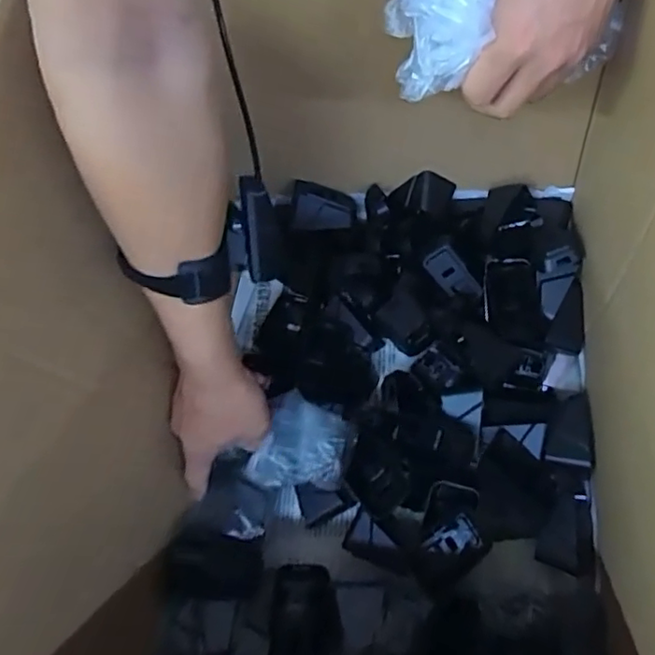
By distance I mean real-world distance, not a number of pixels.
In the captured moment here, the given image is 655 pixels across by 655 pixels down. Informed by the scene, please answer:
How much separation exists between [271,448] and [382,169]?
27.7 centimetres

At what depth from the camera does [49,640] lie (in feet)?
1.375

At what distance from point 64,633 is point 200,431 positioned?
0.471ft

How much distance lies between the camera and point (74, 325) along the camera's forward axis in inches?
15.89

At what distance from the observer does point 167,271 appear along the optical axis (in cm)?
39.1

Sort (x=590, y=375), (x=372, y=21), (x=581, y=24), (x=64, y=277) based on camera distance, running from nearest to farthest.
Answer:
(x=581, y=24), (x=64, y=277), (x=372, y=21), (x=590, y=375)

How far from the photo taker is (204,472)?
55.5 cm

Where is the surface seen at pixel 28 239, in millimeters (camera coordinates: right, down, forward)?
(-157, -51, 368)

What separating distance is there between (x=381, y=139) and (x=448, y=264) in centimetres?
13.2

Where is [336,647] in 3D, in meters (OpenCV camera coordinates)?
(0.015, 0.241, 0.492)

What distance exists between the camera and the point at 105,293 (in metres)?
0.421

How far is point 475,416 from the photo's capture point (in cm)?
52.4

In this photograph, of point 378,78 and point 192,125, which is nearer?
point 192,125

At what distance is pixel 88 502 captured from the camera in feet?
1.433

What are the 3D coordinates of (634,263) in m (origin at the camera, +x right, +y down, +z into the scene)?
(0.203, -0.042, 0.362)

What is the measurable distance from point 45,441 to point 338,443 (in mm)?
205

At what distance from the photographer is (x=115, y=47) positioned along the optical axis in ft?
0.936

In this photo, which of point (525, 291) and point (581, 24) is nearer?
point (581, 24)

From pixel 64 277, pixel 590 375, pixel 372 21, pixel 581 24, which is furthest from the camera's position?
pixel 590 375

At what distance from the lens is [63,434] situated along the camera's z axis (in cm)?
40.8

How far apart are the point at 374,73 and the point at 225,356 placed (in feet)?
0.847

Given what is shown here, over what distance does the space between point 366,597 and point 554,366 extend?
0.259 meters

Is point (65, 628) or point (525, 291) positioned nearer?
point (65, 628)
